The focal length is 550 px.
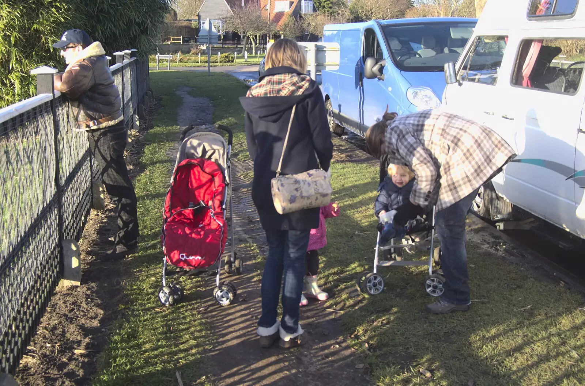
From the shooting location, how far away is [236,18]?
60.6 m

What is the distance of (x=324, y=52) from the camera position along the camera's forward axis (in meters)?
8.42

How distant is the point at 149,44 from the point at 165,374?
13.7 metres

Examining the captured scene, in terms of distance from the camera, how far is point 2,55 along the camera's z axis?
34.4 ft

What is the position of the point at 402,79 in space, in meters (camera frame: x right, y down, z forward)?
(1.73, -1.79, 8.60)

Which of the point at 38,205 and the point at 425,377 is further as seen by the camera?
the point at 38,205

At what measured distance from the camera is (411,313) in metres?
4.43

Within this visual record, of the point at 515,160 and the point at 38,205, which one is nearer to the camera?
the point at 38,205

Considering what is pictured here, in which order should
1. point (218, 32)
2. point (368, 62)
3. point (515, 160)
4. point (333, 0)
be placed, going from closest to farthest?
point (515, 160)
point (368, 62)
point (333, 0)
point (218, 32)

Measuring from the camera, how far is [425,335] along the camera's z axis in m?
4.09

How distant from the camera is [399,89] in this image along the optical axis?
28.1 feet

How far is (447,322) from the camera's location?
4281 millimetres

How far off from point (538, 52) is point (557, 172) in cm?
132

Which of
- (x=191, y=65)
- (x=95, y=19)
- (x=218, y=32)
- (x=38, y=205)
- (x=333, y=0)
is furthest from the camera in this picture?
(x=218, y=32)

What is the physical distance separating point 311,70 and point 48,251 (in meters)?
5.09

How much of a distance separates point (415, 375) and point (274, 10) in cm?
7295

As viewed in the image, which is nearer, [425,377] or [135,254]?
[425,377]

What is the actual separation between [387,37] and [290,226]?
6.80 metres

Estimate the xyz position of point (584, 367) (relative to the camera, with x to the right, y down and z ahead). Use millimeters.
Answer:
(1962, 1172, 3678)

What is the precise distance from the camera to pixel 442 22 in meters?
9.66

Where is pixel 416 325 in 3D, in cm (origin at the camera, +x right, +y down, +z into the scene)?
(96, 103, 422)

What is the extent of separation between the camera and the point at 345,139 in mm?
12734

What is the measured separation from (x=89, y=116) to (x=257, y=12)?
59.3 m
